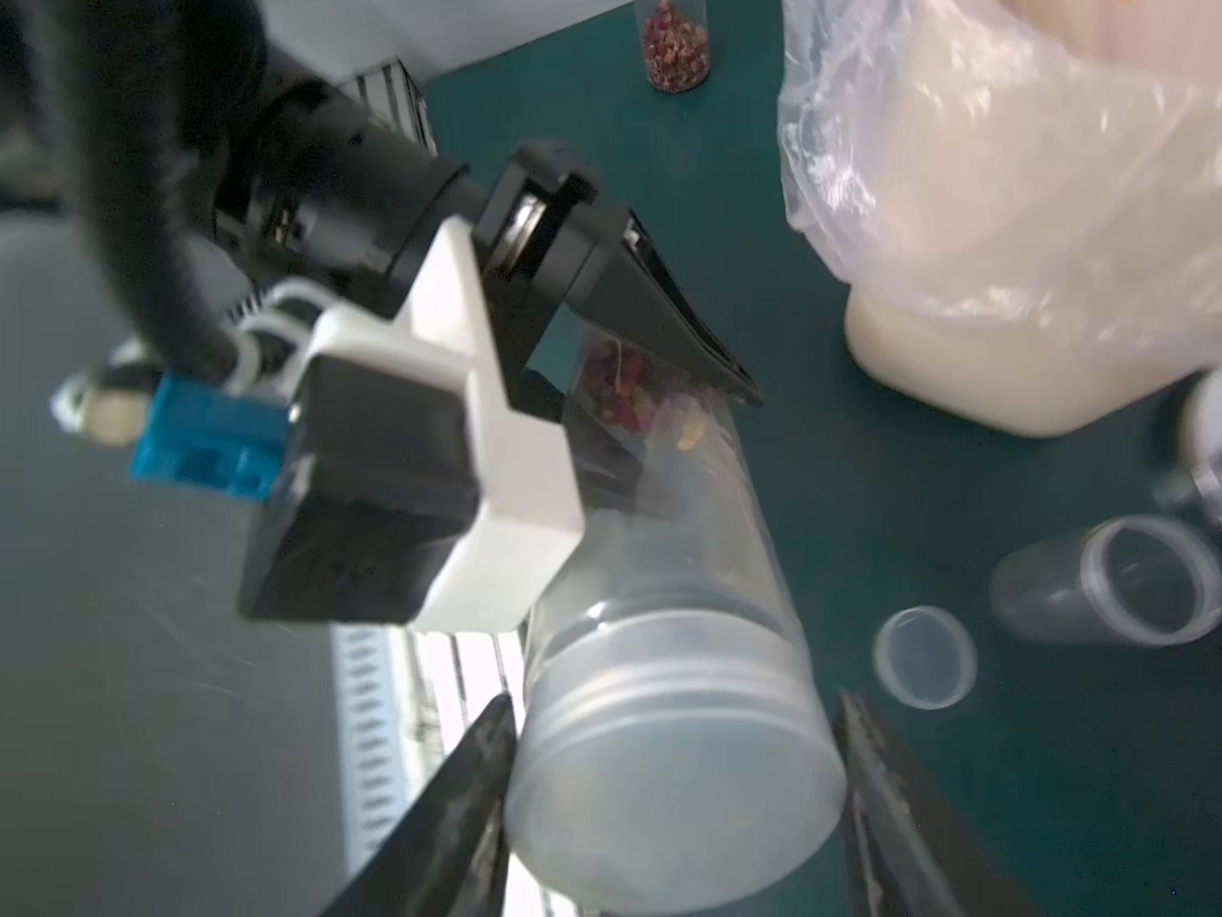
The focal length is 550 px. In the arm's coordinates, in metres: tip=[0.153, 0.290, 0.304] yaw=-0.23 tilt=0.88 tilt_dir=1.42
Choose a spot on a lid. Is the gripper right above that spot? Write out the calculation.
Lid: at (671, 786)
Spot straight below the gripper: (671, 727)
Offset right in the picture: about 0.001 m
Offset up in the picture: about -0.007 m
Picture right, in the arm's axes = (cos(yaw), sin(yaw)) = (cos(-0.23), sin(-0.23)) = (0.974, -0.228)
Picture up, in the arm's axes = (-sin(yaw), cos(yaw)) = (0.228, 0.974)
Move = offset right * picture right + offset up * picture up = 0.001 * (0.974, -0.228) + (-0.007) * (0.228, 0.974) = (-0.001, -0.007) m
New position = tip + move = (0.153, 0.290) + (-0.001, -0.007) = (0.152, 0.283) m
Length of the move = sqrt((-0.001)^2 + (-0.007)^2) = 0.007 m
Lined up (within 0.02 m)? 0.007 < 0.02, so yes
